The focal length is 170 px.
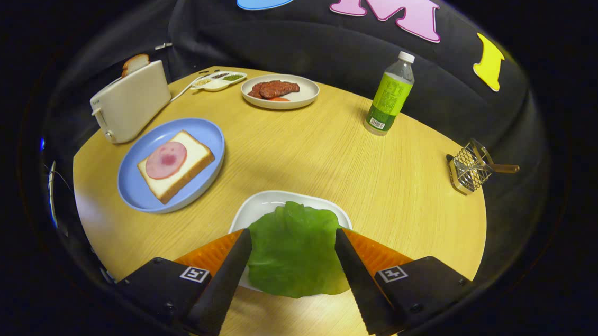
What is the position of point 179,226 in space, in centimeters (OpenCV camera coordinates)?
(-15.1, 8.6, 16.8)

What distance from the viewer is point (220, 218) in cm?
18.8

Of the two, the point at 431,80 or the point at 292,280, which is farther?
the point at 431,80

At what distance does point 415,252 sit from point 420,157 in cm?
24.1

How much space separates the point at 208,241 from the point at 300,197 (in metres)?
0.13

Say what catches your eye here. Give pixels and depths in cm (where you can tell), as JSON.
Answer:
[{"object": "toaster", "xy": [131, 103]}, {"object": "bread slice", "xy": [135, 63]}, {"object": "blue plate", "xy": [134, 179]}, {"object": "green leaf", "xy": [292, 253], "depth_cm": 14.1}, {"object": "white tray", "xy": [266, 204], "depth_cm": 20.5}]

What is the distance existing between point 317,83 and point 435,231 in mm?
569

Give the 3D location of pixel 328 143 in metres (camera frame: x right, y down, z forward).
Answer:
(0.053, -0.049, 0.301)

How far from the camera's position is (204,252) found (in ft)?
0.31

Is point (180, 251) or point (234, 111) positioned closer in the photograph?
point (180, 251)

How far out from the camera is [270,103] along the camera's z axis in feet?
1.09

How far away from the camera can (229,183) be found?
0.22 metres

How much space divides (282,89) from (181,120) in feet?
0.83

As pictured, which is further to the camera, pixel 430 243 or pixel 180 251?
pixel 430 243

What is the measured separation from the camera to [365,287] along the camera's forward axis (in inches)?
2.66

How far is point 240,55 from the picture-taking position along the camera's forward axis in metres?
0.58

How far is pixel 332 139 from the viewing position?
0.31 meters

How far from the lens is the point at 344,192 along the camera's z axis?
0.775 ft
